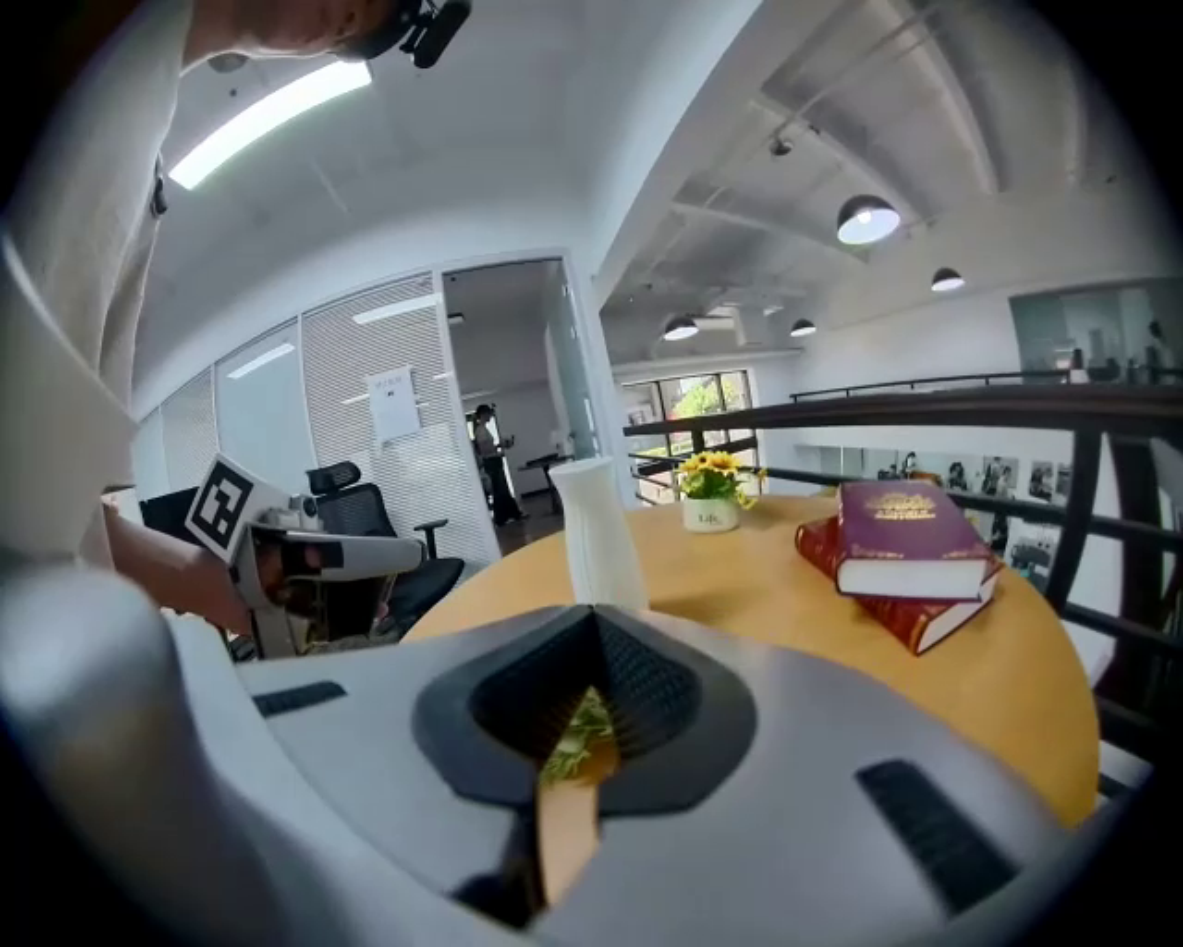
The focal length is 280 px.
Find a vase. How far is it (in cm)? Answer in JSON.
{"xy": [596, 535], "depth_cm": 29.8}
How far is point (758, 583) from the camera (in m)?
0.366
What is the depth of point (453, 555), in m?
1.711
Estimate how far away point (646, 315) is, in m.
4.496
